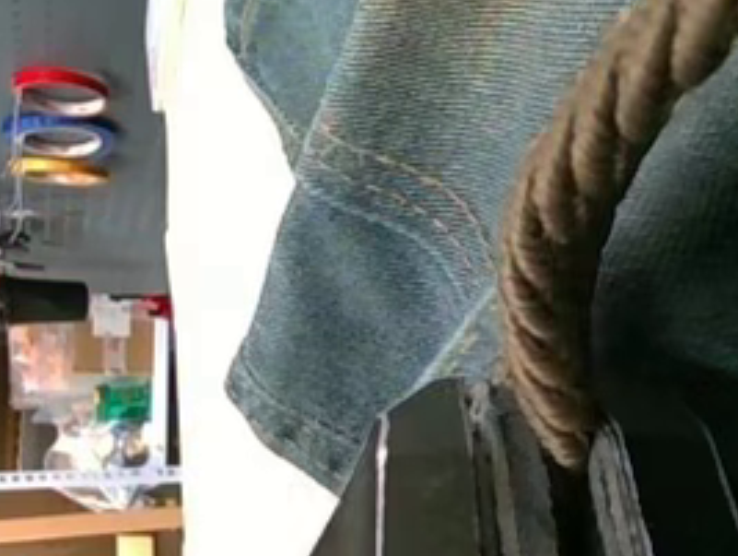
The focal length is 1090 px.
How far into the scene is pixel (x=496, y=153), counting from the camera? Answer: Roughly 14.6 cm.
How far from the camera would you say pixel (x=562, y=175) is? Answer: 7.5 cm or so.
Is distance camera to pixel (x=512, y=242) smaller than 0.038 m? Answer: No.
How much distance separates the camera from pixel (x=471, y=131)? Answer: Approximately 15.0 cm.
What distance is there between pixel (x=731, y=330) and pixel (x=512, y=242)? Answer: My estimate is 2.8 cm.
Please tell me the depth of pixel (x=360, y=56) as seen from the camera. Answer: It's 16.1 cm away.
